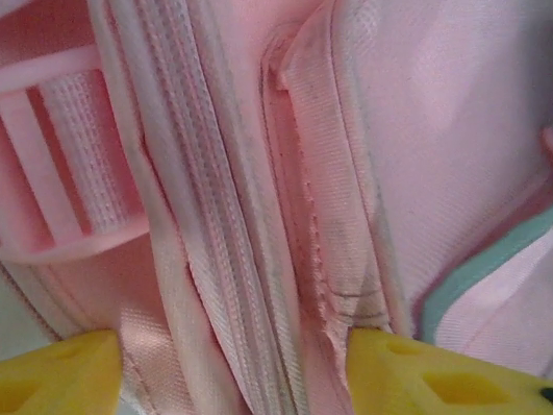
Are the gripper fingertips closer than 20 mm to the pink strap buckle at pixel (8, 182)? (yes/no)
No.

